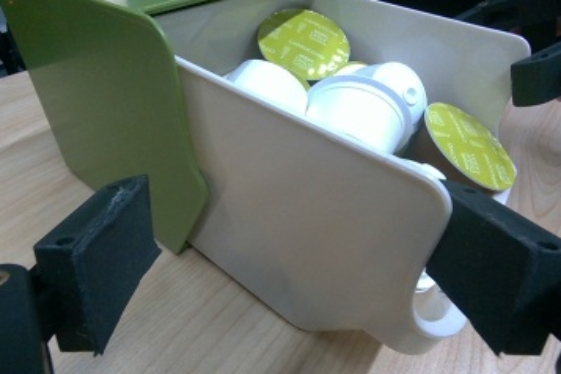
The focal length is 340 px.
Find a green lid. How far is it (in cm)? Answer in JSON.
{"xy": [302, 40], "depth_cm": 19.4}
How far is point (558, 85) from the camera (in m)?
0.16
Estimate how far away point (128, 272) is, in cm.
8.4
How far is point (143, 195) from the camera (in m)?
0.09
